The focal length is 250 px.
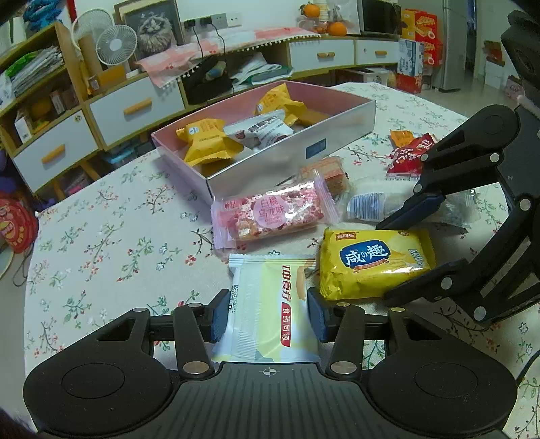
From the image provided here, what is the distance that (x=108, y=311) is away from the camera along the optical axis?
0.581 feet

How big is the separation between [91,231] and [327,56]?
136.3cm

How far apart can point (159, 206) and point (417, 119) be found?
425 millimetres

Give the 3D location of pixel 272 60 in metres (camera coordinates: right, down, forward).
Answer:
(0.008, -0.869, 1.053)

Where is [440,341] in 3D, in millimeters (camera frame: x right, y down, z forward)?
(54, 35, 62)

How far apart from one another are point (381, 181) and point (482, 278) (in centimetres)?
12.7

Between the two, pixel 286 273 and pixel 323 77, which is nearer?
pixel 286 273

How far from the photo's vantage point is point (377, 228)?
178 millimetres

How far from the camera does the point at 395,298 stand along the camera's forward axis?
140 mm

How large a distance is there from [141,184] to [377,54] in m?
1.646

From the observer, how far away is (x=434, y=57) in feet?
3.895

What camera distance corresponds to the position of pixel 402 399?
42mm

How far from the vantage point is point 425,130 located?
320mm

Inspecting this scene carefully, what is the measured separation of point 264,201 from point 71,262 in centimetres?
23.4

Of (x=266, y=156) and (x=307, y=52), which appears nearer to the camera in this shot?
(x=266, y=156)

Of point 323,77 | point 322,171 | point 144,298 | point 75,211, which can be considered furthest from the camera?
point 323,77

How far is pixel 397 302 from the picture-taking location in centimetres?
14.2

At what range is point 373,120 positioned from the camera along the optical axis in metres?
0.303

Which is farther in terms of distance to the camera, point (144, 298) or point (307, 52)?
point (307, 52)

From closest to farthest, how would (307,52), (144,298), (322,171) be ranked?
(144,298) < (322,171) < (307,52)

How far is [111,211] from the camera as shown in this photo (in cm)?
27.6

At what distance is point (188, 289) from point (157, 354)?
0.057 m

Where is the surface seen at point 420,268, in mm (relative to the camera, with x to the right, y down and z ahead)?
(95, 23, 140)
